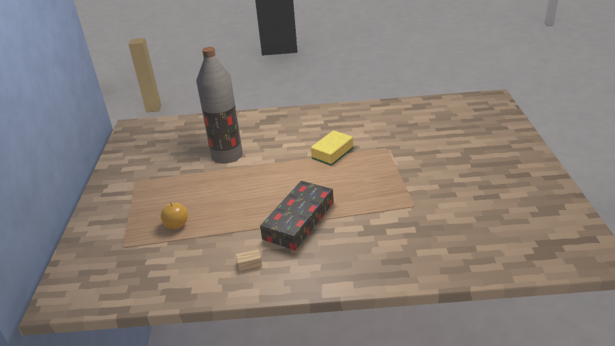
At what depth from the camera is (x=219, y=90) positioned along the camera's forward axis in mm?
1418

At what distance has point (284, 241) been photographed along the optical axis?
1.232m

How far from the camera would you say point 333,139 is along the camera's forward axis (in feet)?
5.005

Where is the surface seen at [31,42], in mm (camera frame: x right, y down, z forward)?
(-641, -302, 1315)

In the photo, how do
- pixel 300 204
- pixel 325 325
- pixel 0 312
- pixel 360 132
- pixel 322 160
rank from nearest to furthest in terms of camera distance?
pixel 0 312 → pixel 300 204 → pixel 322 160 → pixel 360 132 → pixel 325 325

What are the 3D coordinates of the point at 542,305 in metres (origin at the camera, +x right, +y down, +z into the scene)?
(0.842, 0.473, 2.029)

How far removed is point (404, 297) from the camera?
3.625 ft

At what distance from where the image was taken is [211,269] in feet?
3.950

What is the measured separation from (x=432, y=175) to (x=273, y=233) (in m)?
0.453

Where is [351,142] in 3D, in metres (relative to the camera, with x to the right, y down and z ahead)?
(0.120, -0.083, 1.535)

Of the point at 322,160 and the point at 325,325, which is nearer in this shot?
the point at 322,160

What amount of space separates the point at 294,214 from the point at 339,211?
4.90 inches

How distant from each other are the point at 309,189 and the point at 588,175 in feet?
6.041

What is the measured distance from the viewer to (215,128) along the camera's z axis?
1478 millimetres

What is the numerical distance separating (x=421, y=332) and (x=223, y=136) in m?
1.012

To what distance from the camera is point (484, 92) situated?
5.820 ft

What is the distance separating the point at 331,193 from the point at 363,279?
0.843 ft

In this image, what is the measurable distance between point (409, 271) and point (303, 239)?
24.3cm

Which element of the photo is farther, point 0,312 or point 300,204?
point 300,204

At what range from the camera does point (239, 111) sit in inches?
70.08

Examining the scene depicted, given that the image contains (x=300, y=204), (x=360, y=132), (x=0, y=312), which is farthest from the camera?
(x=360, y=132)

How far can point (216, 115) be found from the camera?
57.28 inches

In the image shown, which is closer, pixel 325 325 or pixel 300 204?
pixel 300 204
